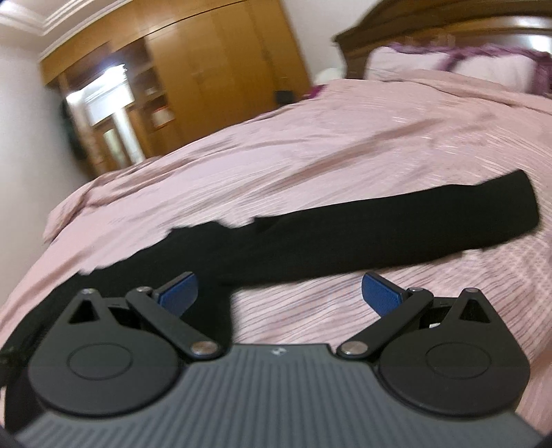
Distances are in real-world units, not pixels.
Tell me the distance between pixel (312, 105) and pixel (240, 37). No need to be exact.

2.2 m

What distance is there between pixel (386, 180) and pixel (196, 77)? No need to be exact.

3.0 m

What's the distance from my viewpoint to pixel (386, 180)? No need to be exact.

0.3 m

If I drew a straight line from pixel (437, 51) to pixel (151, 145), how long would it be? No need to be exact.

3.2 m

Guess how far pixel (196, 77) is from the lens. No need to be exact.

2.6 m

